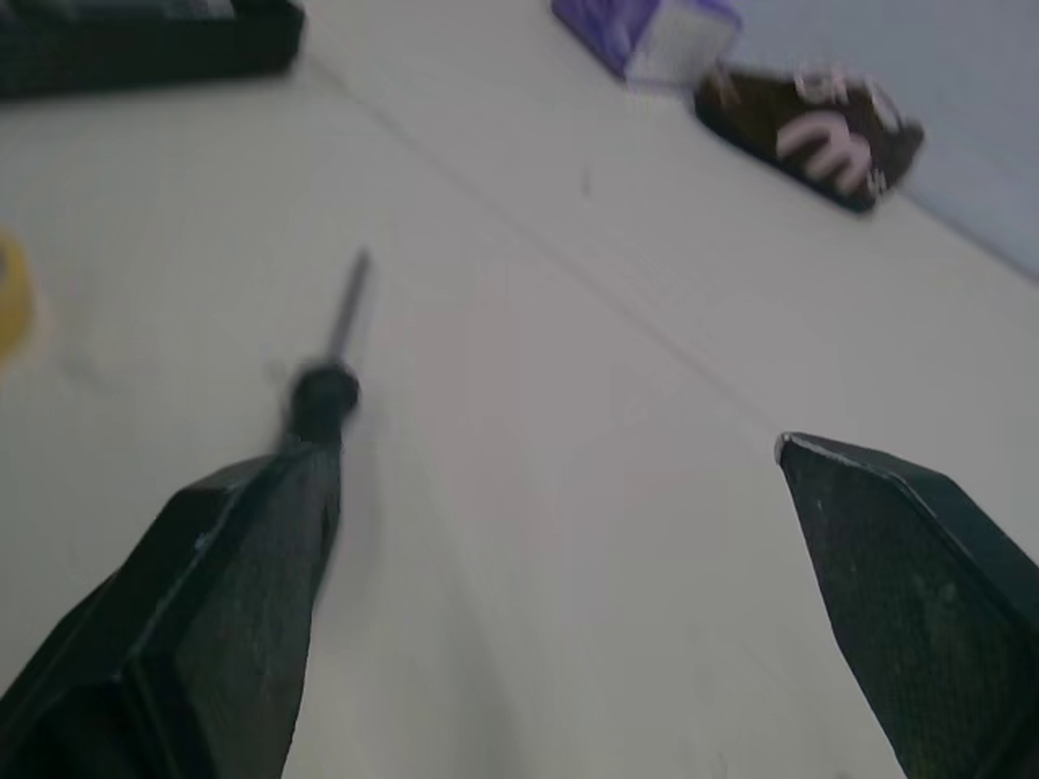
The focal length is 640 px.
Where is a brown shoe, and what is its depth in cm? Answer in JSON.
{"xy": [832, 130], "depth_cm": 44.6}
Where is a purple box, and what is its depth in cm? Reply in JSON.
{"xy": [655, 41], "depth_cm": 47.5}
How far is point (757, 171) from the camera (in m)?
0.460
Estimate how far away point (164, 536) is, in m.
0.065
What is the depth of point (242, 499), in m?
0.071
